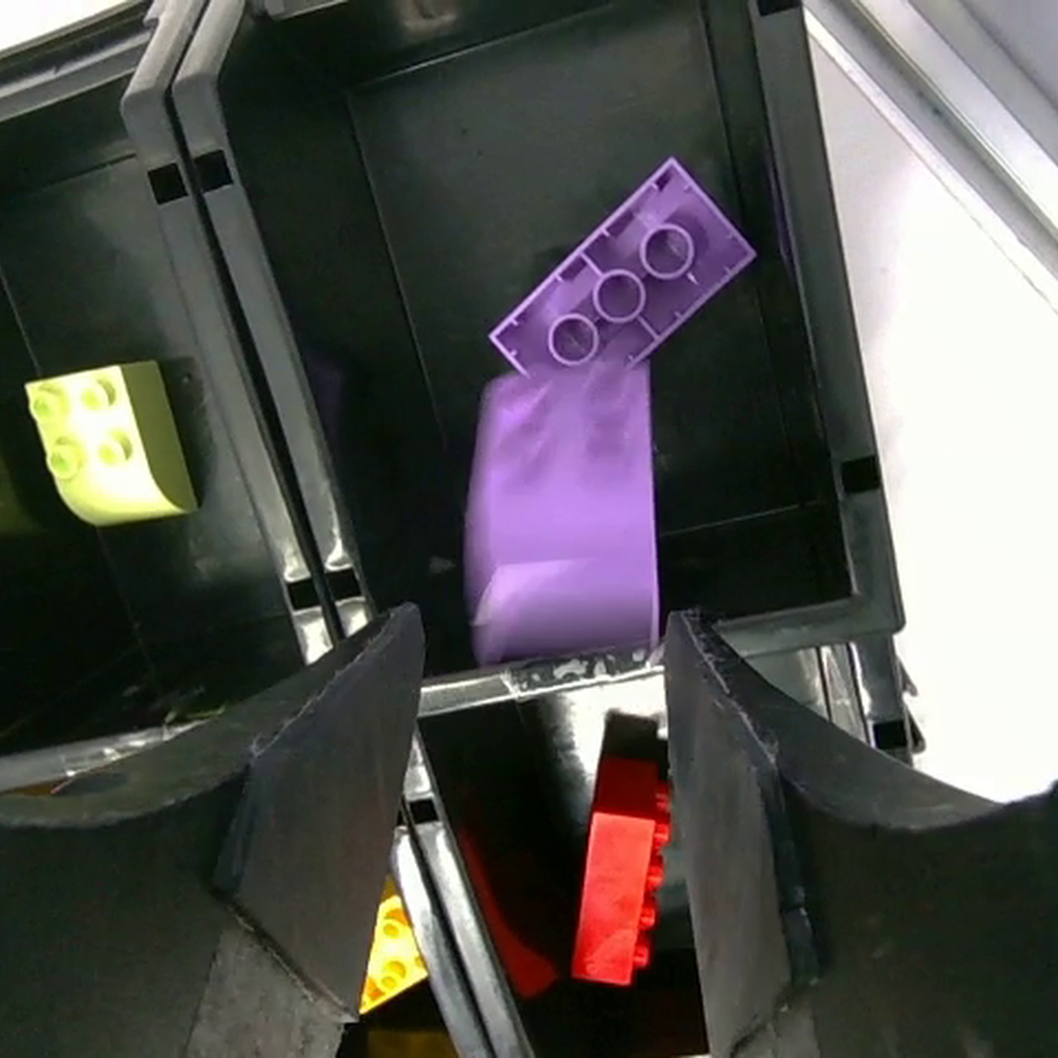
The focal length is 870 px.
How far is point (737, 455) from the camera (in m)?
0.248
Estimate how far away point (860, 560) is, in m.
0.174
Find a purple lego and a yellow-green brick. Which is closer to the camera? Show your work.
Purple lego: at (668, 247), depth ≈ 21.4 cm
Yellow-green brick: at (115, 457), depth ≈ 25.1 cm
Comparison: 21.4 < 25.1
Answer: purple lego
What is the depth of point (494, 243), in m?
0.240
